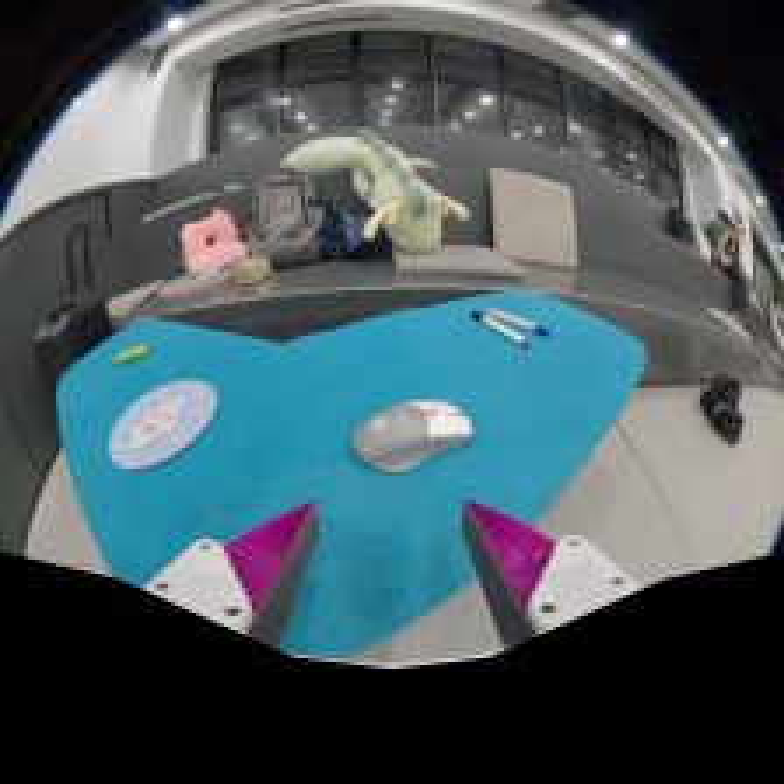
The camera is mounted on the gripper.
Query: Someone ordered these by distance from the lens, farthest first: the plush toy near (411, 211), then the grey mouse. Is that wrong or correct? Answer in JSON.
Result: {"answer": "correct"}
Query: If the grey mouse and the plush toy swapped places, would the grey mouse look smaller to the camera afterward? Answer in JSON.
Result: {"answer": "yes"}
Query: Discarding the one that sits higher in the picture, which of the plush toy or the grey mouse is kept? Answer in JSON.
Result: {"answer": "the grey mouse"}
